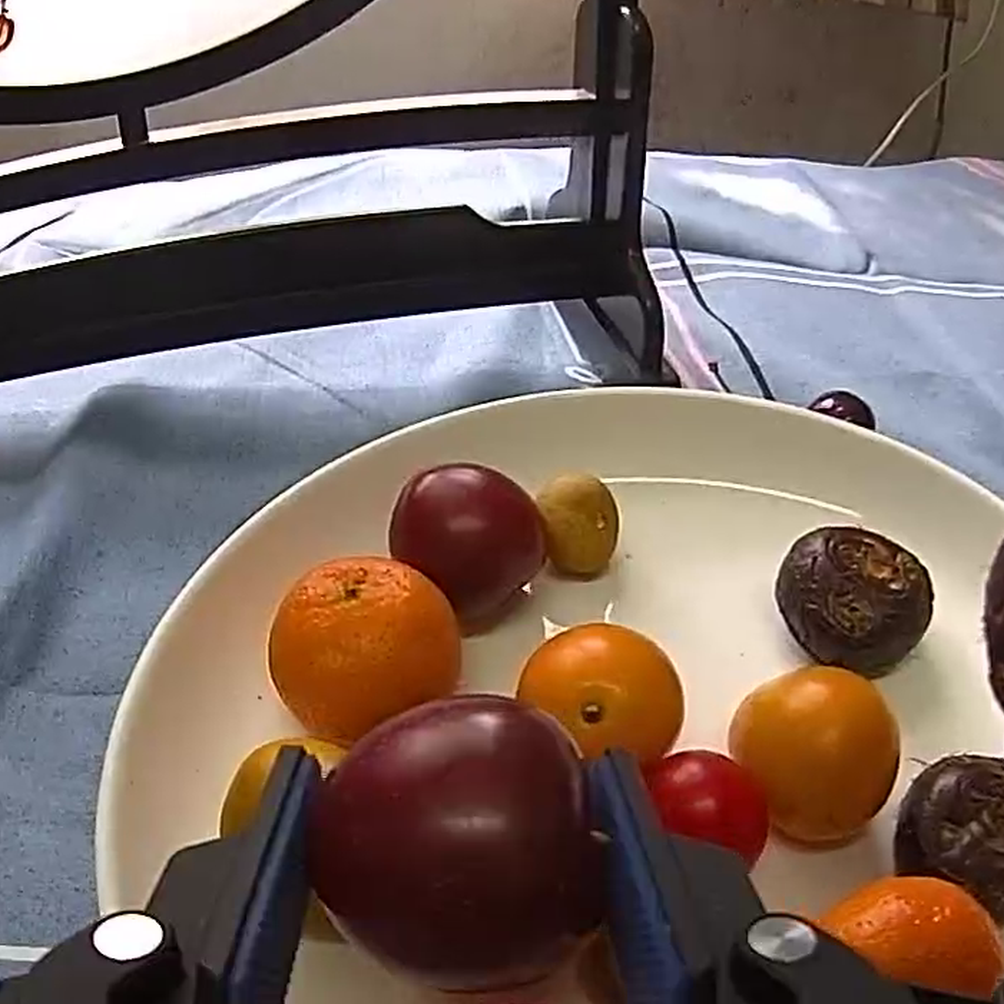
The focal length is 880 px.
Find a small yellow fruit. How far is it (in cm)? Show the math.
Location: (579, 509)
Edges: (569, 473), (592, 575)
Apparent span = √((592 - 569)² + (575 - 473)²) = 105 px
Physical span ≈ 2.9 cm
Distance from the camera = focal length × physical span / apparent span = 880 × 2.9 / 105 = 24.3 cm
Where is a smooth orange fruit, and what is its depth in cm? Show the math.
Location: (619, 696)
Edges: (550, 639), (671, 744)
Apparent span = √((671 - 550)² + (744 - 639)²) = 160 px
Physical span ≈ 3.4 cm
Distance from the camera = focal length × physical span / apparent span = 880 × 3.4 / 160 = 18.7 cm
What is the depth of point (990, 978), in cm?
12.5
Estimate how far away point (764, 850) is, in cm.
18.2
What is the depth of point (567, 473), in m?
0.264
